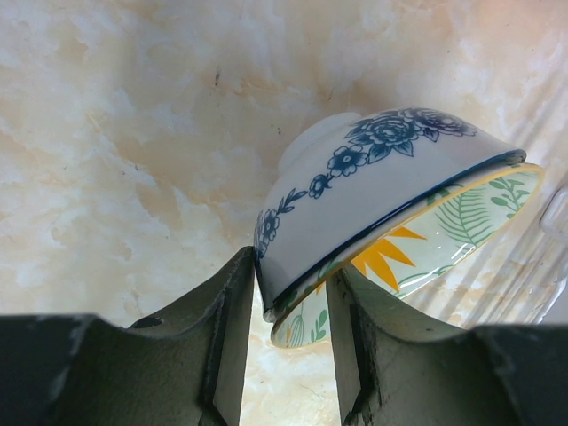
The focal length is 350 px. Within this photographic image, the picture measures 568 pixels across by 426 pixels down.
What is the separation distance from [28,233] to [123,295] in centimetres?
5.3

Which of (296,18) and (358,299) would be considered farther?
(296,18)

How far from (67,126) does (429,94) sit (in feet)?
0.59

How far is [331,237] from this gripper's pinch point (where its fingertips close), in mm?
51

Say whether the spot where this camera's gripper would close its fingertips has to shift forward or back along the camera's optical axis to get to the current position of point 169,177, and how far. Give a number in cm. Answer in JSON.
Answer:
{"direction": "forward", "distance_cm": 1.9}

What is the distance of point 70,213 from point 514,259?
28.2 cm

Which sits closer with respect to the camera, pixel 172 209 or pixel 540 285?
pixel 172 209

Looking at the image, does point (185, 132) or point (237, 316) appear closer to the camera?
point (237, 316)

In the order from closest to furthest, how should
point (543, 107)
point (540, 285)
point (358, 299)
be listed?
1. point (358, 299)
2. point (543, 107)
3. point (540, 285)

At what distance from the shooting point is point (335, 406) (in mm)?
251

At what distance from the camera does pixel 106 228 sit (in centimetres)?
16.8

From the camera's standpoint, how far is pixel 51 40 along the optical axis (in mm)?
138

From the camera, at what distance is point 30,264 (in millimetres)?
165

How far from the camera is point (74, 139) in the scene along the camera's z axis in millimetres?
152

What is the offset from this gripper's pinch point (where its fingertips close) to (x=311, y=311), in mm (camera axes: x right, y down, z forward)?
(10, 28, 18)

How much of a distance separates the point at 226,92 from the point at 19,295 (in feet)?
0.47

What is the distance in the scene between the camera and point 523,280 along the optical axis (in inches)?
10.18

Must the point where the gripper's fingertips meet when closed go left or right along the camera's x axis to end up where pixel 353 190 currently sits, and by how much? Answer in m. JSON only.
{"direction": "right", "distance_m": 0.018}

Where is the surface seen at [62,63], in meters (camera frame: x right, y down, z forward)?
(-0.093, -0.062, 0.141)

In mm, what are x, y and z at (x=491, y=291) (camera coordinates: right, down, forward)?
(149, 57, 253)

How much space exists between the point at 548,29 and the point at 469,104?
6.0 centimetres

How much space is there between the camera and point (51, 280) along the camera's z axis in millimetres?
170

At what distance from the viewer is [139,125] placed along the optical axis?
15.7 centimetres

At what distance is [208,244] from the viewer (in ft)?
0.60

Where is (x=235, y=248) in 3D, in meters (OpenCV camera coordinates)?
(-0.029, 0.019, 0.189)

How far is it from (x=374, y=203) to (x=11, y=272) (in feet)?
0.57

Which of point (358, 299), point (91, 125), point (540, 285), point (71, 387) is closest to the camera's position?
point (71, 387)
